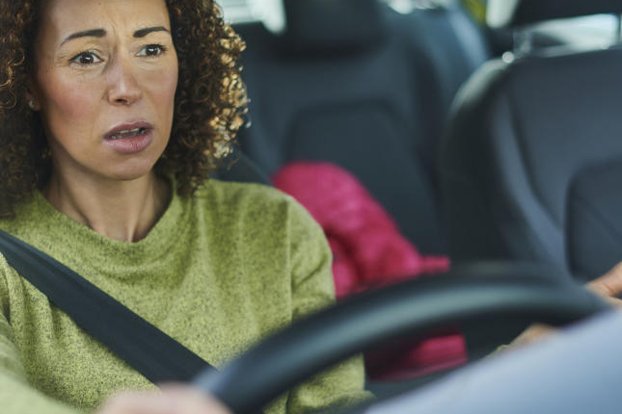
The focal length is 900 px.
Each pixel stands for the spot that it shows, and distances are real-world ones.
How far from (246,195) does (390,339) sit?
614 mm

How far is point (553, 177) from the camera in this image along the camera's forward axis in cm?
150

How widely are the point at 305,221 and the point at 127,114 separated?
0.33 metres

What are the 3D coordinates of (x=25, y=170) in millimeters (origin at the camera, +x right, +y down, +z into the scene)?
(-327, -41, 1027)

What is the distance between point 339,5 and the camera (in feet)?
6.51

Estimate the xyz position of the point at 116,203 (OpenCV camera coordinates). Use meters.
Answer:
(-0.23, 0.00, 1.08)

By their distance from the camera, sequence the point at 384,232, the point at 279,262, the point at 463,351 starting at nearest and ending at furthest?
the point at 463,351 < the point at 279,262 < the point at 384,232

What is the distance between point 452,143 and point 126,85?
0.82m

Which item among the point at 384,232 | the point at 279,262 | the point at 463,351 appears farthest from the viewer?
the point at 384,232

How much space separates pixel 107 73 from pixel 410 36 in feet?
6.06

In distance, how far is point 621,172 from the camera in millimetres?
1526

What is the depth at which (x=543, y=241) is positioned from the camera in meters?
1.45

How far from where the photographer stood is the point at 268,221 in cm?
117

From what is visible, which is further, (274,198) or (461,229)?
(461,229)

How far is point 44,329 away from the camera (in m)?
0.97

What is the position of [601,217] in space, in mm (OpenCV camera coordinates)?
(477, 17, 1472)

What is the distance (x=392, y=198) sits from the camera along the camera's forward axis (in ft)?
7.09

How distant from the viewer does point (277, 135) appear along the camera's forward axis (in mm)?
2179

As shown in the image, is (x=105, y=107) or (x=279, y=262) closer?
(x=105, y=107)

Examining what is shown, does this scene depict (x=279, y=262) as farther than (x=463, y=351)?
Yes

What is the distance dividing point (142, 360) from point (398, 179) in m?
1.35

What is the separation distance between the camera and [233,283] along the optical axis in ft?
3.65

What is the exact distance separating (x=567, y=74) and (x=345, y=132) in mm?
838
